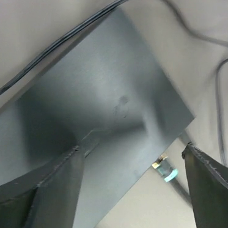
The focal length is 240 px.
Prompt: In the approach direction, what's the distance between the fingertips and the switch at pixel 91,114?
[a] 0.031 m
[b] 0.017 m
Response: [b] 0.017 m

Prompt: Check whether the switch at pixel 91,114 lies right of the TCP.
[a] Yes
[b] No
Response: [b] No

